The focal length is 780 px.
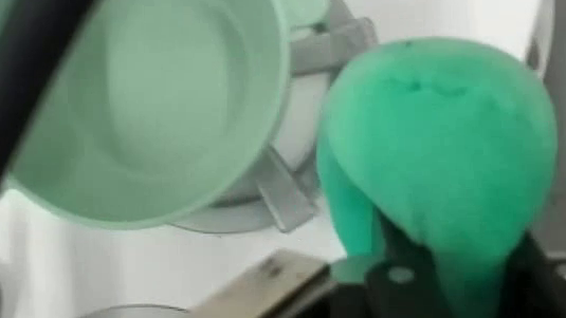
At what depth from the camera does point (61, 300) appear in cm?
36.4

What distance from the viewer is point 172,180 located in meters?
0.30

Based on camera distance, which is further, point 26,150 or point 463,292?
point 26,150

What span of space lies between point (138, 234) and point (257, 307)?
0.815 ft

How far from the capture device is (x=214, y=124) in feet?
1.01

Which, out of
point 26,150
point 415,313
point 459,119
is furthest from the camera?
point 26,150

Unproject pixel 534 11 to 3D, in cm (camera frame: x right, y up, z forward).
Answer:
(10.9, 6.4, 33.2)

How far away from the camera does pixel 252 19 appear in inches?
11.64

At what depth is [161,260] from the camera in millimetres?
356

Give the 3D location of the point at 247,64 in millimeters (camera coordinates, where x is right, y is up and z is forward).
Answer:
(-14, 37, 308)

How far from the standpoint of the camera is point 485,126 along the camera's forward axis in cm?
14.1

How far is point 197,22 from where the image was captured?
317 mm

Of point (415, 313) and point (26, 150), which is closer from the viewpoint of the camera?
point (415, 313)

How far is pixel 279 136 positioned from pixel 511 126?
192 mm

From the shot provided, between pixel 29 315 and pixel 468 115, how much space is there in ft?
0.93

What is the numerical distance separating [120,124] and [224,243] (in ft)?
0.24

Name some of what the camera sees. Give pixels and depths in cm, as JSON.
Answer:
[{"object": "green plushie", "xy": [440, 132], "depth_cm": 14.3}]

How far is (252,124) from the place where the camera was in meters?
0.28
